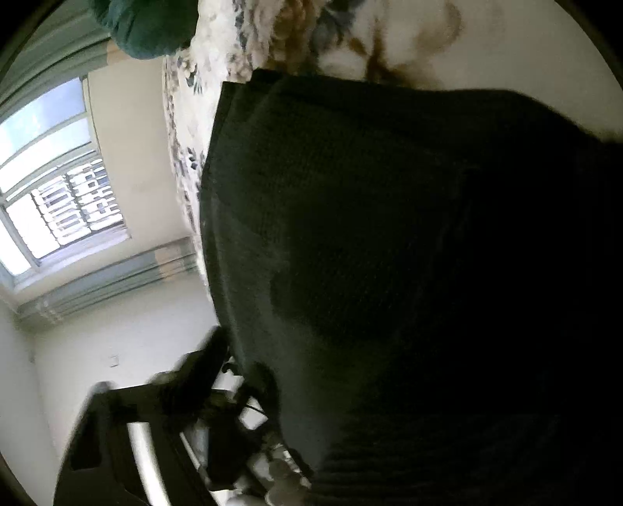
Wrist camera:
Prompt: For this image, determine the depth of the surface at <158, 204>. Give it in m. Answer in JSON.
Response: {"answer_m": 1.39}

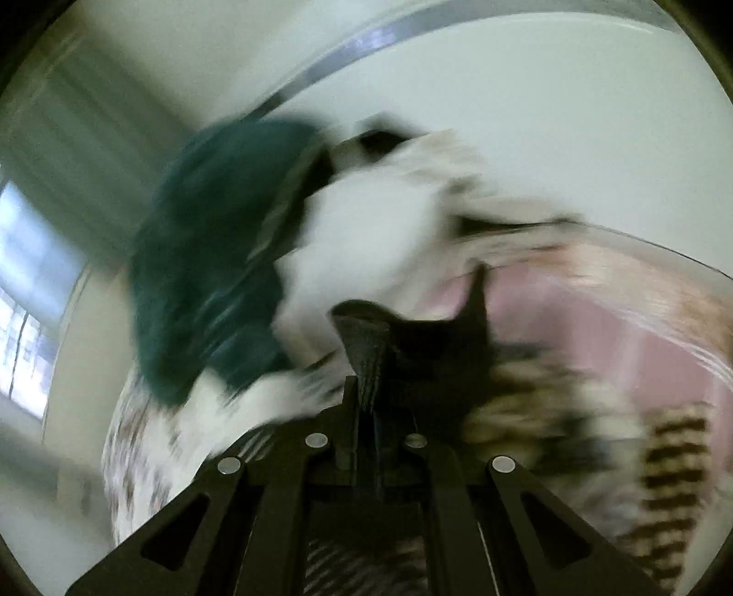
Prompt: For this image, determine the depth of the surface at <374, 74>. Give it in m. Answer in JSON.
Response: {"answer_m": 0.35}

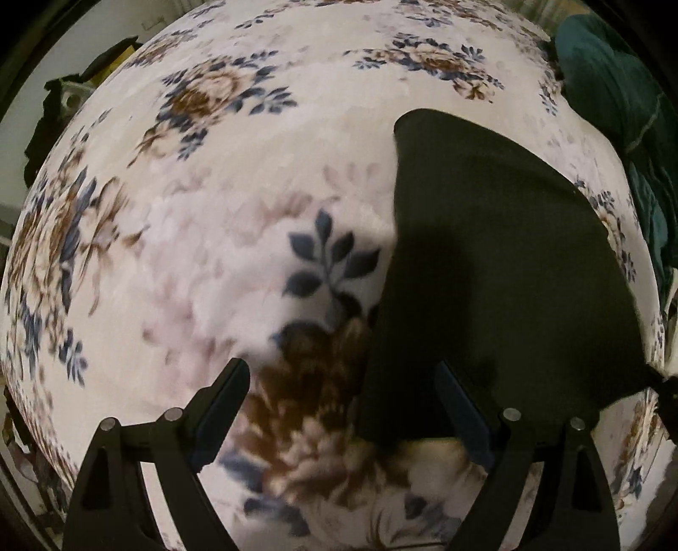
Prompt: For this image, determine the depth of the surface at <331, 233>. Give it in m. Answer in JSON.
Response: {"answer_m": 0.18}

